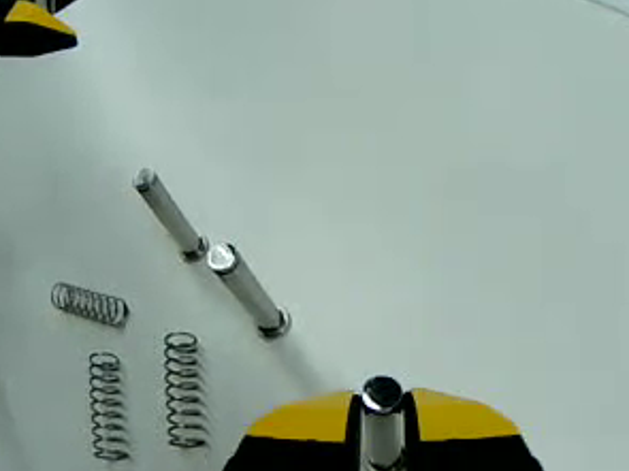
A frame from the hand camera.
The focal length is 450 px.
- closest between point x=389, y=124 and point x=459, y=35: point x=389, y=124
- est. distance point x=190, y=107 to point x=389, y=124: 153 millimeters
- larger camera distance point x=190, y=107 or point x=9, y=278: point x=190, y=107
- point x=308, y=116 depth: 282 millimeters
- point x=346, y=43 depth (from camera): 324 millimeters
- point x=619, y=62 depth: 250 millimeters
